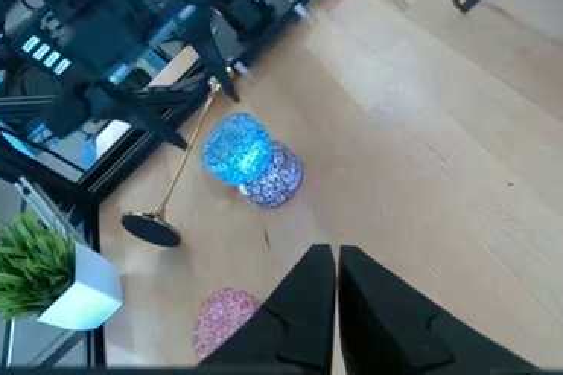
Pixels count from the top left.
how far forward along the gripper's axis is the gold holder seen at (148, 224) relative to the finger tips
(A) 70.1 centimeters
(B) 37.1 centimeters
B
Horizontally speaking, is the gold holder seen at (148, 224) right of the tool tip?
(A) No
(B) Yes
A
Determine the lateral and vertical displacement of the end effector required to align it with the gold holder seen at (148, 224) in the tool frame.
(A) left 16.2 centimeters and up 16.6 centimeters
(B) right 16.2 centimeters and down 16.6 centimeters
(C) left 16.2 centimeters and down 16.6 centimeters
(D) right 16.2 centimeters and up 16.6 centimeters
C
